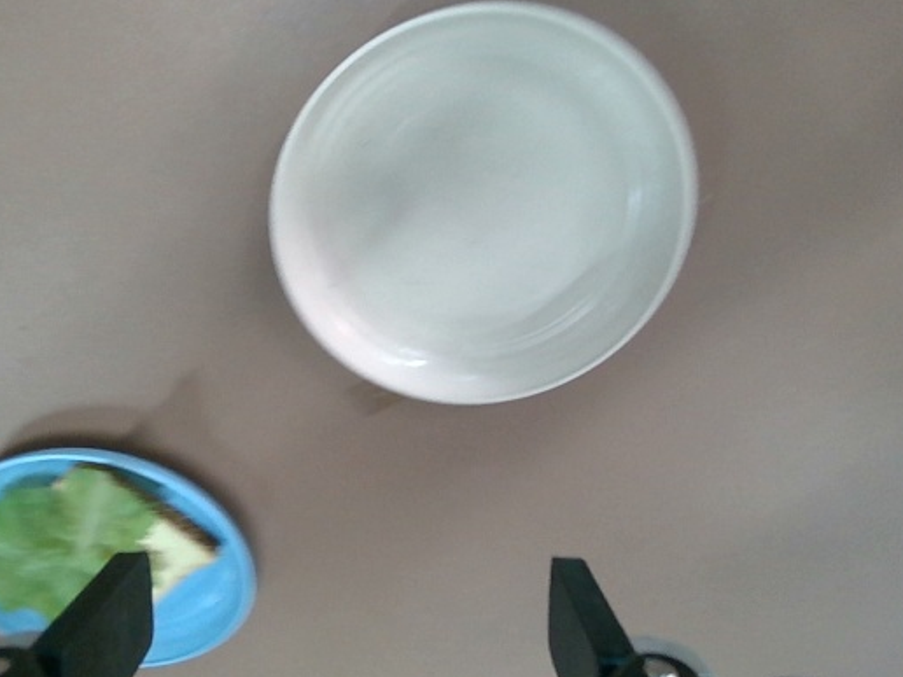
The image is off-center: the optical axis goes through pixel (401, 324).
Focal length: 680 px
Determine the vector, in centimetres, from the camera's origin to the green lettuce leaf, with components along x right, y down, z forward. [-22.5, 13.6, 41.6]
